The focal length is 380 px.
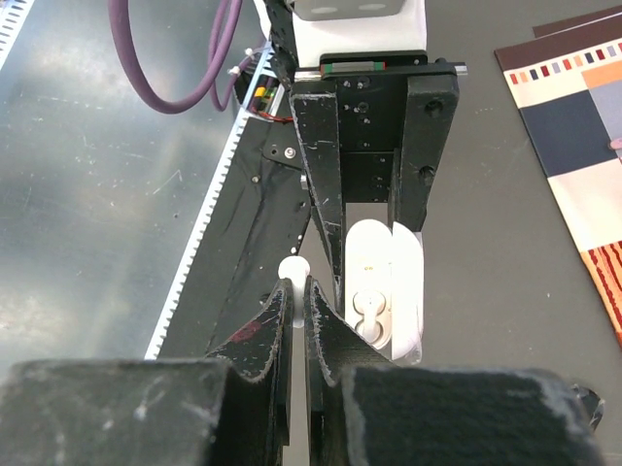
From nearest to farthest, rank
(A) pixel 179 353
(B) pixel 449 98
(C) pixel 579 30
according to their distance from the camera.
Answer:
(B) pixel 449 98
(A) pixel 179 353
(C) pixel 579 30

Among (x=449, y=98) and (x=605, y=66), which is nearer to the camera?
(x=449, y=98)

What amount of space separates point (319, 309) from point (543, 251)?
1.374 feet

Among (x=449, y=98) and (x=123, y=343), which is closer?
(x=449, y=98)

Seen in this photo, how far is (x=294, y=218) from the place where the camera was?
18.05 inches

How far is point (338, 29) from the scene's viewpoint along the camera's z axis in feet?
0.552

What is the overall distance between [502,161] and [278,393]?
485 millimetres

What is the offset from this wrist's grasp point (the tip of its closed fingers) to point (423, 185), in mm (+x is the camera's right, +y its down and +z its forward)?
(59, -45, 37)

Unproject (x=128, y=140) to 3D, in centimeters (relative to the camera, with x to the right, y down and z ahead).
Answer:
(-23.4, -12.4, 48.7)

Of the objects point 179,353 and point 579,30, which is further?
point 579,30

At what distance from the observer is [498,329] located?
424mm

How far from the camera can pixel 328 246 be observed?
20.2 cm

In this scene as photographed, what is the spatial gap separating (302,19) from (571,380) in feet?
1.494

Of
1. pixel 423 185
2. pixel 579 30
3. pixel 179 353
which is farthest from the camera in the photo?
pixel 579 30

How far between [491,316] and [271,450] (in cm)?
42.6

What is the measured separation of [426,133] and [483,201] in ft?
1.032

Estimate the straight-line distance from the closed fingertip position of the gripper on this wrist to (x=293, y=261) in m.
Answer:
0.012

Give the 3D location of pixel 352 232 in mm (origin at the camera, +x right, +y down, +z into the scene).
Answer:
(21, -2, 194)

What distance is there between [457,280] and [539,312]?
0.097m

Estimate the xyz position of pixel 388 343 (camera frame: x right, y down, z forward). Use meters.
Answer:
(0.039, 0.054, 0.190)

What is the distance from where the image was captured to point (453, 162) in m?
0.458

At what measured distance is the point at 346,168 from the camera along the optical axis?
0.735 feet

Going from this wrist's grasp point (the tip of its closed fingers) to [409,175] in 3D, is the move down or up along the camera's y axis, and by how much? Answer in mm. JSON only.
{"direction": "up", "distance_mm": 50}

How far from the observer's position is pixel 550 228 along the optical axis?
437 mm

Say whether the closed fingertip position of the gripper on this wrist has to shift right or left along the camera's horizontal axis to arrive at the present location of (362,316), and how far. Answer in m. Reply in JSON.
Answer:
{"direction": "right", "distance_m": 0.030}

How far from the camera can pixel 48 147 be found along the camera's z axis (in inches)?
19.41

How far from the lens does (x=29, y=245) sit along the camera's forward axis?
18.64 inches
